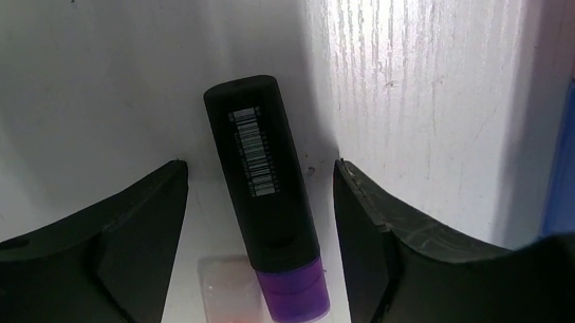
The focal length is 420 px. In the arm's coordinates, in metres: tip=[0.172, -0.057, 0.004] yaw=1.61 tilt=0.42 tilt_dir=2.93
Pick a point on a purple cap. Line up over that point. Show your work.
Purple cap: pixel (293, 292)
Where the gripper would land: (257, 167)
Gap right in the picture ≈ 0.011 m
Gap up in the picture ≈ -0.045 m
Picture right, in the arm's axes = (cos(yaw), sin(yaw)) = (cos(1.61), sin(1.61)) = (-0.039, 0.999)
Picture up, in the arm's axes = (-sin(yaw), cos(yaw)) = (-0.999, -0.039)
Move = gap right × picture right + gap up × picture up = 0.011 × (-0.039, 0.999) + (-0.045) × (-0.999, -0.039) = (0.045, 0.013) m
Target = tip + move = (0.172, -0.057) + (0.045, 0.013) = (0.217, -0.044) m
Distance to move = √(0.045² + 0.013²) = 0.047 m
Already lined up (within 0.02 m)? 0.047 ≥ 0.02, so no
